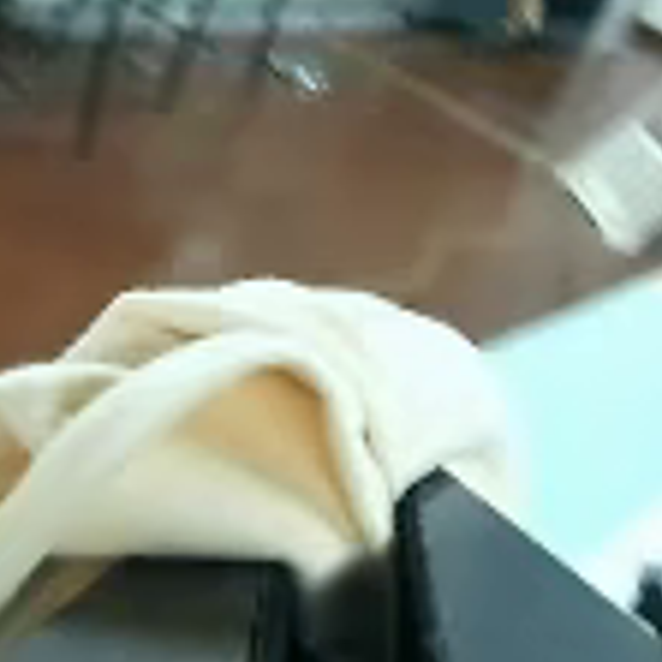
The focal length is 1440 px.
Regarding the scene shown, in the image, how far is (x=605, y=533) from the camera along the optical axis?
137.9 centimetres

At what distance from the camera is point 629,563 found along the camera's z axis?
4.428ft

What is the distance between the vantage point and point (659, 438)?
1611mm

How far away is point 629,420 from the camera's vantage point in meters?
1.621

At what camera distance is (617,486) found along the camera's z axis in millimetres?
1472

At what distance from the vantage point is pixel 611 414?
5.298 feet
